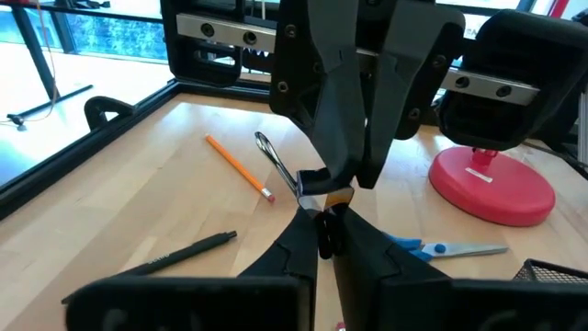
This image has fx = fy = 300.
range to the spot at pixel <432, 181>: 41 centimetres
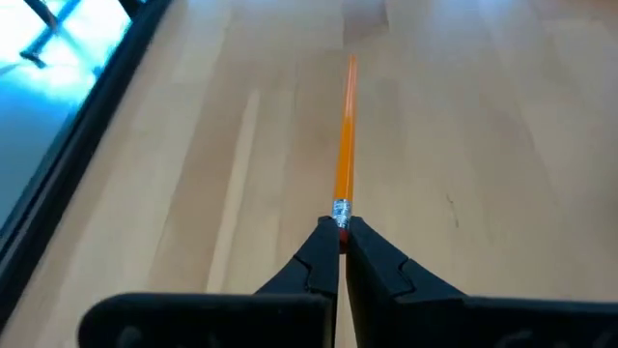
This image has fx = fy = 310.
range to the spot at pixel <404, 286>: 6 centimetres
